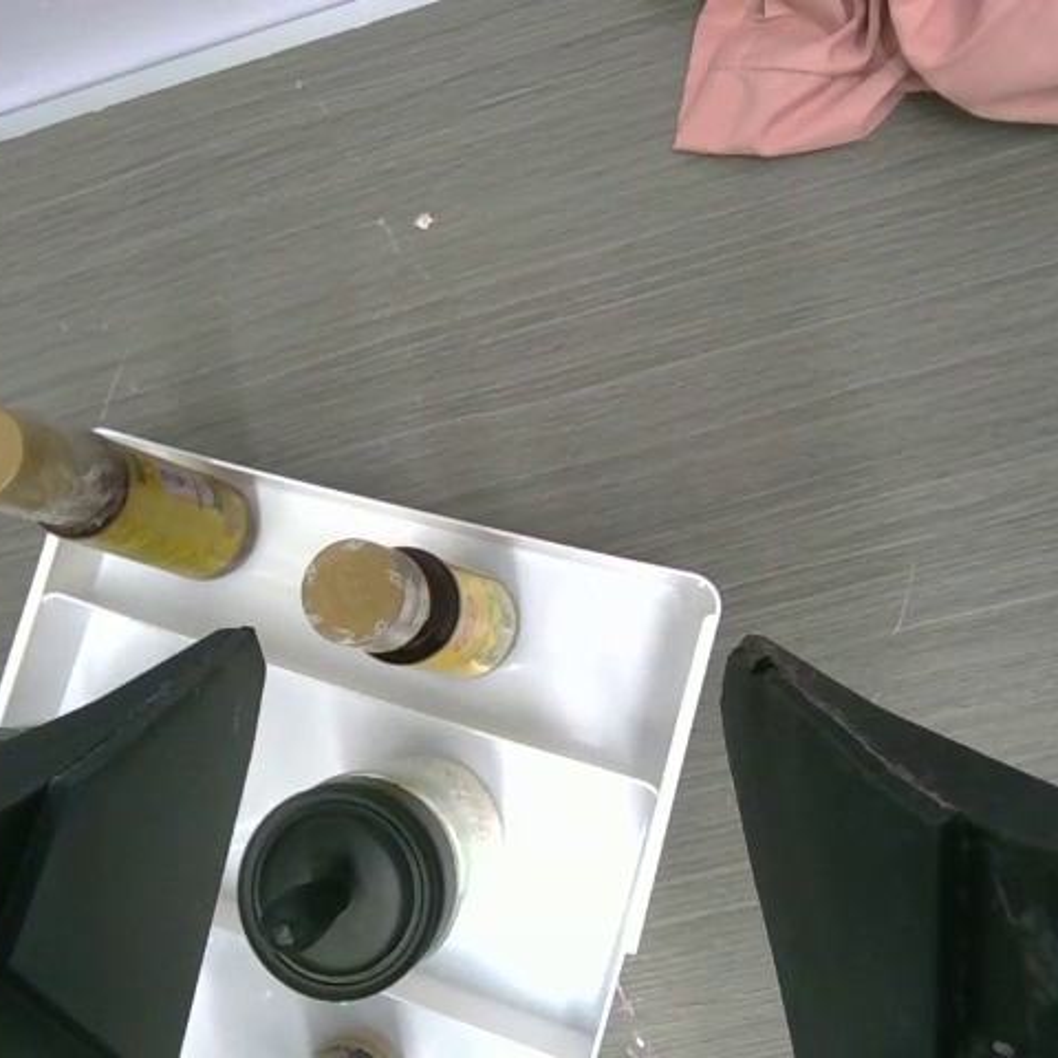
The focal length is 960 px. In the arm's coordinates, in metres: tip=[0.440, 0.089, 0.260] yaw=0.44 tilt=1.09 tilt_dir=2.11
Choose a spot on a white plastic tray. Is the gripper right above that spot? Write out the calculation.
White plastic tray: pixel (569, 726)
Going straight down, the gripper lands at: (601, 707)
Gap right in the picture ≈ -0.012 m
Gap up in the picture ≈ -0.007 m
Picture right, in the arm's axes = (cos(yaw), sin(yaw)) = (cos(0.44), sin(0.44)) = (0.905, 0.426)
Picture up, in the arm's axes = (-sin(yaw), cos(yaw)) = (-0.426, 0.905)
Move = gap right * picture right + gap up * picture up = -0.012 * (0.905, 0.426) + (-0.007) * (-0.426, 0.905) = (-0.008, -0.011) m
Target = tip + move = (0.440, 0.089) + (-0.008, -0.011) = (0.432, 0.078) m
Distance to move = sqrt((-0.008)^2 + (-0.011)^2) = 0.014 m
Lined up (within 0.02 m)? 0.014 < 0.02, so yes
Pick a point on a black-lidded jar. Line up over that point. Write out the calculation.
Black-lidded jar: pixel (366, 854)
Going straight down, the gripper lands at: (601, 707)
Gap right in the picture ≈ -0.060 m
Gap up in the picture ≈ -0.045 m
Picture right, in the arm's axes = (cos(yaw), sin(yaw)) = (cos(0.44), sin(0.44)) = (0.905, 0.426)
Picture up, in the arm's axes = (-sin(yaw), cos(yaw)) = (-0.426, 0.905)
Move = gap right * picture right + gap up * picture up = -0.060 * (0.905, 0.426) + (-0.045) * (-0.426, 0.905) = (-0.035, -0.066) m
Target = tip + move = (0.440, 0.089) + (-0.035, -0.066) = (0.405, 0.023) m
Distance to move = sqrt((-0.035)^2 + (-0.066)^2) = 0.075 m
Lined up before the move (within 0.02 m)? 0.075 >= 0.02, so no
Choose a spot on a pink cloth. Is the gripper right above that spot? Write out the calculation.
Pink cloth: pixel (803, 65)
Going straight down, the gripper lands at: (601, 707)
Gap right in the picture ≈ 0.092 m
Gap up in the picture ≈ 0.253 m
Picture right, in the arm's axes = (cos(yaw), sin(yaw)) = (cos(0.44), sin(0.44)) = (0.905, 0.426)
Picture up, in the arm's axes = (-sin(yaw), cos(yaw)) = (-0.426, 0.905)
Move = gap right * picture right + gap up * picture up = 0.092 * (0.905, 0.426) + 0.253 * (-0.426, 0.905) = (-0.025, 0.268) m
Target = tip + move = (0.440, 0.089) + (-0.025, 0.268) = (0.415, 0.357) m
Distance to move = sqrt((-0.025)^2 + 0.268^2) = 0.269 m
Lined up (within 0.02 m)? 0.269 >= 0.02, so no
